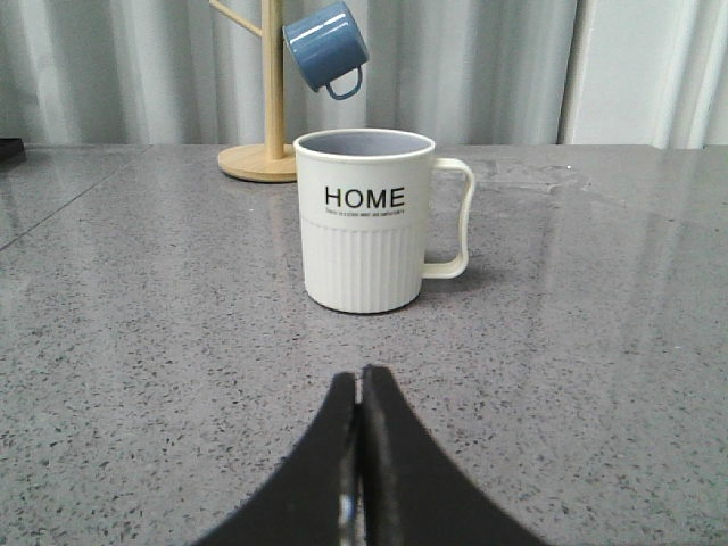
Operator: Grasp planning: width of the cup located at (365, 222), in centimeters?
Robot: 10.3 cm
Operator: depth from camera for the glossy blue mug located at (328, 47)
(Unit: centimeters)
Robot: 55.3 cm
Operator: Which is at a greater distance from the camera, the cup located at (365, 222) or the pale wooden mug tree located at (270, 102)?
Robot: the pale wooden mug tree
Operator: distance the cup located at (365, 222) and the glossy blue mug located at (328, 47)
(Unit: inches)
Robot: 12.2 in
